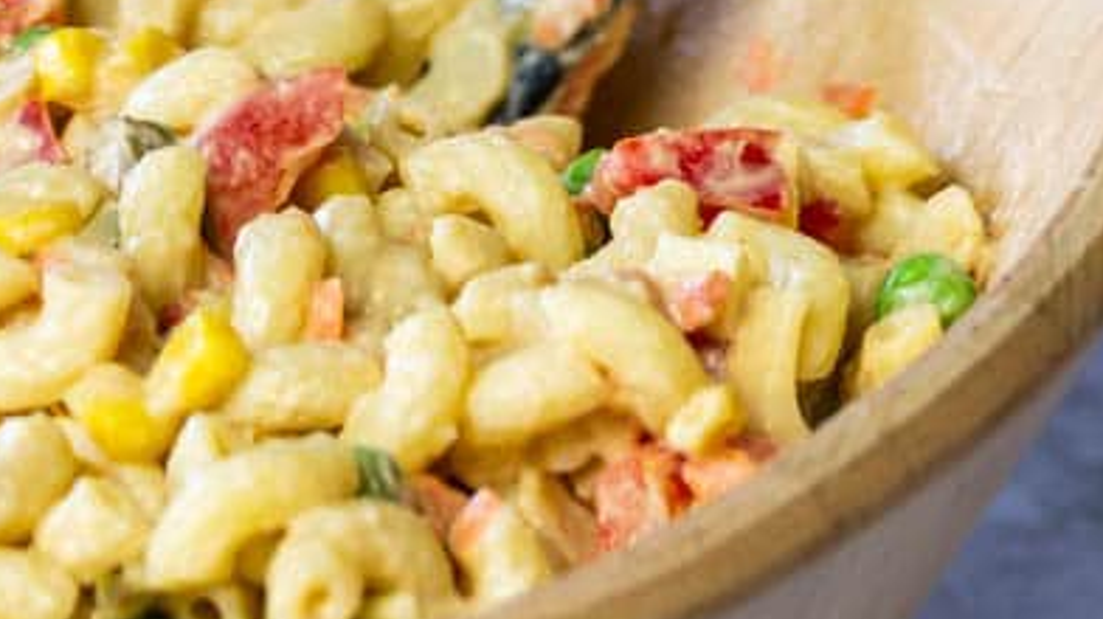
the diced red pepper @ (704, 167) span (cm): 1.9
